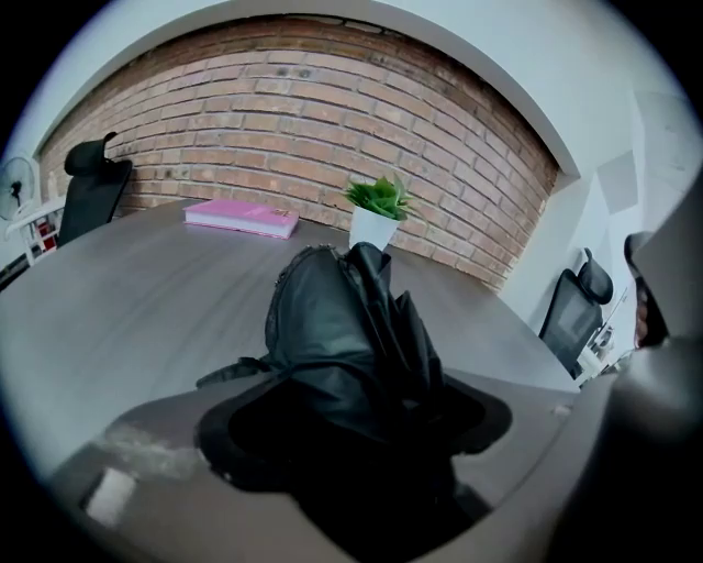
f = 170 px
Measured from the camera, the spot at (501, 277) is 634 millimetres away.
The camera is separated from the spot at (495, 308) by 390 millimetres.
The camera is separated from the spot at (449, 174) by 420 millimetres.
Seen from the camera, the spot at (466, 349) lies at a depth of 199 millimetres.
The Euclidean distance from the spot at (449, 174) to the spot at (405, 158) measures 152 millimetres.
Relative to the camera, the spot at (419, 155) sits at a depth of 394 millimetres.
